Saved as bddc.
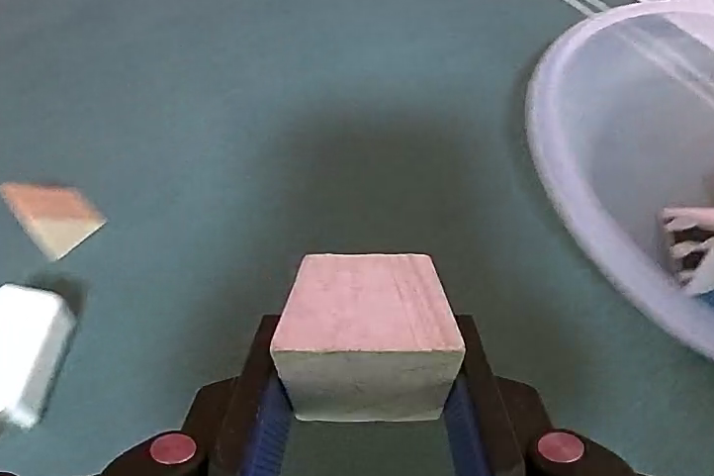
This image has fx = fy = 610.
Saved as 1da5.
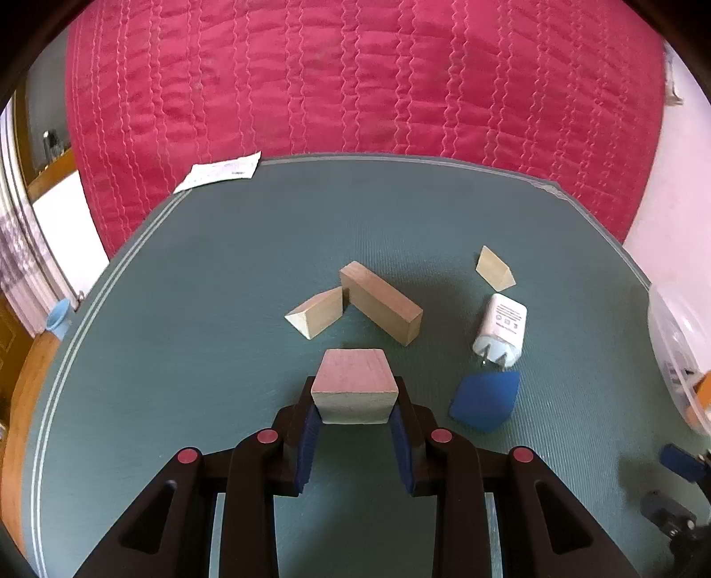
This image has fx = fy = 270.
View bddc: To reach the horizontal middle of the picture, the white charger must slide right.
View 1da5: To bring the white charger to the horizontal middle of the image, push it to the left.
